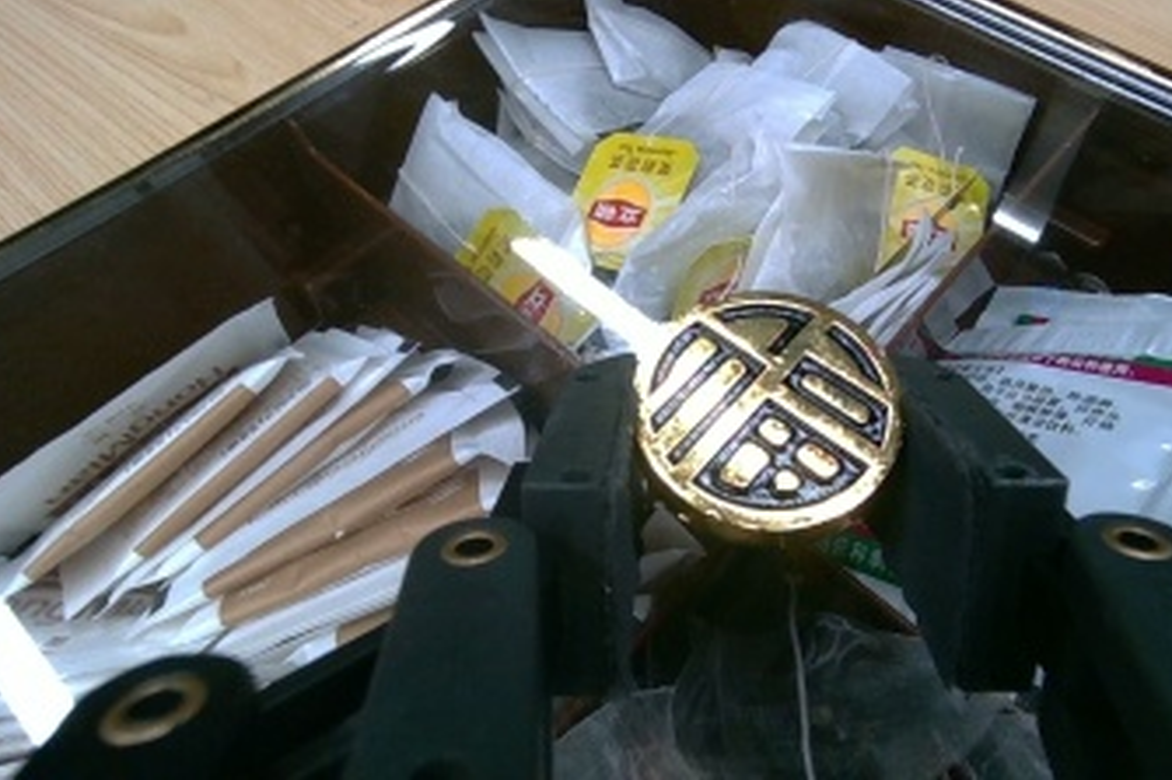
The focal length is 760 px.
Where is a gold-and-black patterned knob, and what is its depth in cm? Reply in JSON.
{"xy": [767, 386], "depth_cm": 9.2}
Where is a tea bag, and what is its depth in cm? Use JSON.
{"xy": [652, 54], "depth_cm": 18.8}
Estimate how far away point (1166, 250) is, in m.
0.175
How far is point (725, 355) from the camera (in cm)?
9.4
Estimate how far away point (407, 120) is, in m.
0.169
